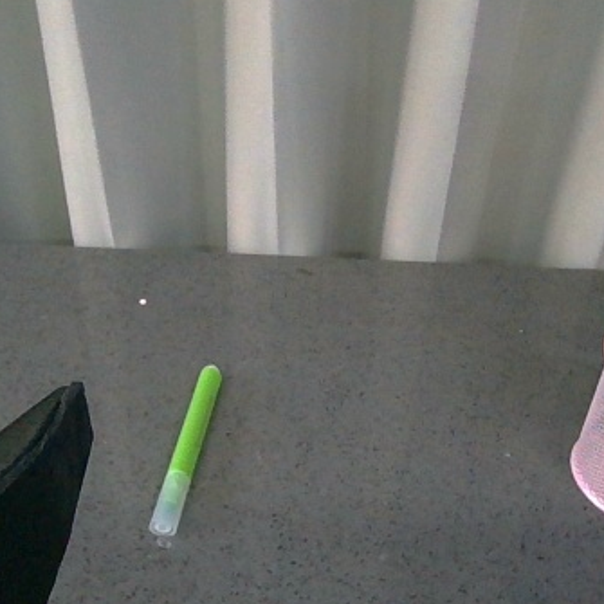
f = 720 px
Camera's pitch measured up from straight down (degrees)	56
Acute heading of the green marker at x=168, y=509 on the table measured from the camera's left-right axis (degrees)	83
